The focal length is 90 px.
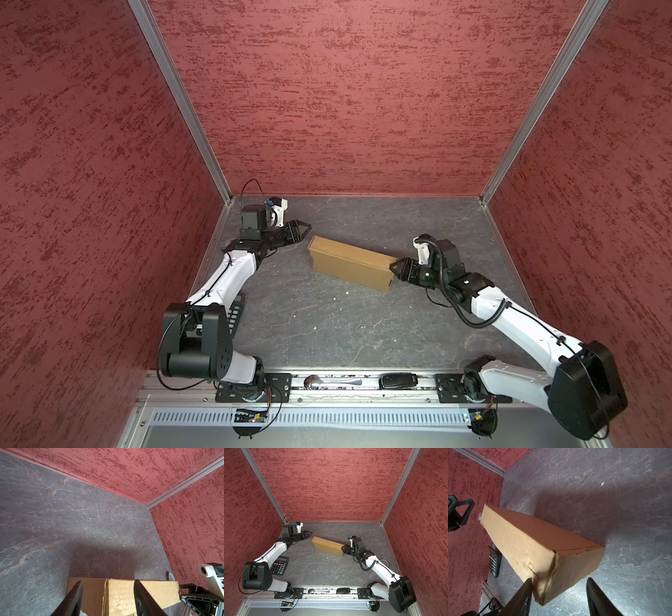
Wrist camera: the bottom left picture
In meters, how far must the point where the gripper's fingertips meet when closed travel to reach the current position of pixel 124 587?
0.078

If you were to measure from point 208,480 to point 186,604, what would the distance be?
71.9 centimetres

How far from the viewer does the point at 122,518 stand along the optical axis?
510mm

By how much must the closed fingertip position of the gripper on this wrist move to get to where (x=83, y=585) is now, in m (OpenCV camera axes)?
(-0.054, 0.050, 0.094)

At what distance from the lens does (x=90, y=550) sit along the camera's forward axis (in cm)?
31.9

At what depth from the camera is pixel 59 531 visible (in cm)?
27.1

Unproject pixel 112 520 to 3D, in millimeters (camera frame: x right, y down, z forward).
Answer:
(3, -51, 449)

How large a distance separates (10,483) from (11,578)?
0.218 m

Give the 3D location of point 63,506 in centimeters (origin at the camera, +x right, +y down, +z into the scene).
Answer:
(-16.0, -7.8, 30.5)

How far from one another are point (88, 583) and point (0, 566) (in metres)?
0.174

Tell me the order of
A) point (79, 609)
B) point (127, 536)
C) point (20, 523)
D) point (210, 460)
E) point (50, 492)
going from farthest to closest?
point (210, 460), point (127, 536), point (50, 492), point (20, 523), point (79, 609)

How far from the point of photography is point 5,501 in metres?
0.211

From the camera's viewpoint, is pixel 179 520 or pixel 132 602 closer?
pixel 132 602

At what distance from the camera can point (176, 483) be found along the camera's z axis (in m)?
0.690

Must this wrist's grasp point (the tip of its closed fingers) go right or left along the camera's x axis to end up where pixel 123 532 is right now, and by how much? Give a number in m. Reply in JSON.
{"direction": "right", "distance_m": 0.062}

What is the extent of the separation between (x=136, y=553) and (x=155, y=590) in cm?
27.5

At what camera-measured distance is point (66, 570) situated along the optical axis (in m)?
0.250

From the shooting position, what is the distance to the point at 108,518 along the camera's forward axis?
43.4 cm

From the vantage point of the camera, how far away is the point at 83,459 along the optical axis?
0.346 metres

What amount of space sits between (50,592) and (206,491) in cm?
92.7

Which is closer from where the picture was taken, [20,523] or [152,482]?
[20,523]

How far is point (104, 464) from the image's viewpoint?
0.386 meters

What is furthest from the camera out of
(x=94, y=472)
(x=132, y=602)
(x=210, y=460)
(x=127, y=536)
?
(x=210, y=460)

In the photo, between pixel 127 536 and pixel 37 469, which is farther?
pixel 127 536

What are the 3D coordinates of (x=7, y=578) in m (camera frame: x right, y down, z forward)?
(-0.205, 0.085, 0.176)

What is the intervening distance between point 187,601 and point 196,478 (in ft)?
2.365

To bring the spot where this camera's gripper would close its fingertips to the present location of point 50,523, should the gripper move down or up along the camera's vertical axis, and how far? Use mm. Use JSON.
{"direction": "up", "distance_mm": 72}
